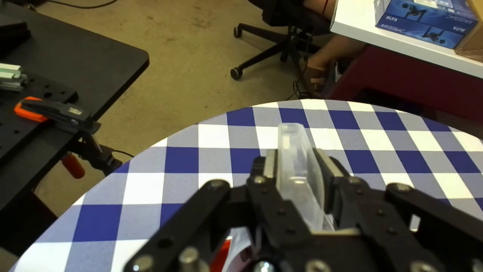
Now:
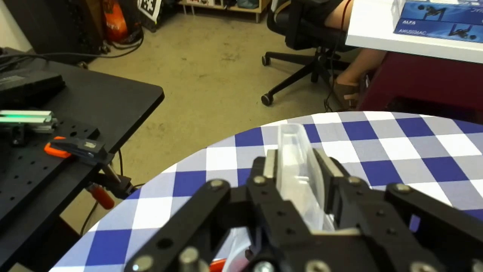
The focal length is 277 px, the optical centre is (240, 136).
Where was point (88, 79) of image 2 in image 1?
[56, 30]
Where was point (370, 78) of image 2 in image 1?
[342, 66]
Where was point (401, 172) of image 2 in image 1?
[378, 162]
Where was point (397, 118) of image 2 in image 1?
[376, 111]
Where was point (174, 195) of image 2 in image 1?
[166, 171]
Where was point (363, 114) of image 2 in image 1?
[347, 104]
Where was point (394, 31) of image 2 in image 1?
[376, 25]
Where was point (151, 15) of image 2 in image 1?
out of view
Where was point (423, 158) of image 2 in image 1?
[396, 151]
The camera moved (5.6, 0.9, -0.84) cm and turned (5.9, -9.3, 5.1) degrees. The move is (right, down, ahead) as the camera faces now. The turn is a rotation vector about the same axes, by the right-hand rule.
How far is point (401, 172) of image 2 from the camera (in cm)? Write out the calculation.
In image 1: (378, 162)
Lens distortion: small
Corrected for the turn = (378, 162) rotated by (-5.9, 9.3, -5.1) degrees = (446, 179)
Disparity in x = 446 − 401 = 45 px
Pixels from centre = 446 − 240 = 206 px
Depth = (focal length × move right − pixels from centre × move ahead) ÷ disparity = (277 × 5.6 − 206 × (-0.84)) ÷ 45 = (1551.2 − (-173.04)) ÷ 45 = 1724.24 ÷ 45 = 38.3 cm
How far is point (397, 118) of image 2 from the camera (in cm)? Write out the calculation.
In image 1: (376, 111)
Lens distortion: small
Corrected for the turn = (376, 111) rotated by (-5.9, 9.3, -5.1) degrees = (434, 123)
Disparity in x = 434 − 397 = 37 px
Pixels from centre = 434 − 240 = 194 px
Depth = (focal length × move right − pixels from centre × move ahead) ÷ disparity = (277 × 5.6 − 194 × (-0.84)) ÷ 37 = (1551.2 − (-162.96)) ÷ 37 = 1714.16 ÷ 37 = 46.3 cm
